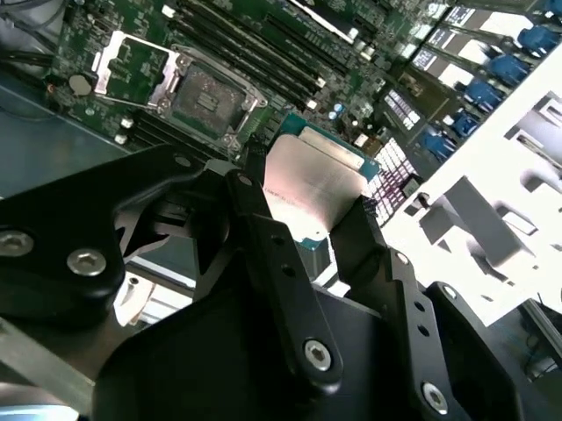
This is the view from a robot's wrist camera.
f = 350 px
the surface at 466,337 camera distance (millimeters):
94
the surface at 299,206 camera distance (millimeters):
148
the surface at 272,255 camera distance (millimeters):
80
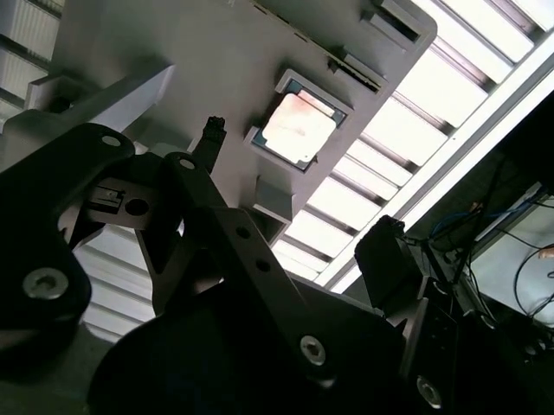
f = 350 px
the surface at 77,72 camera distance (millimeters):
244
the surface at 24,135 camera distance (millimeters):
121
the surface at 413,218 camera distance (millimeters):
312
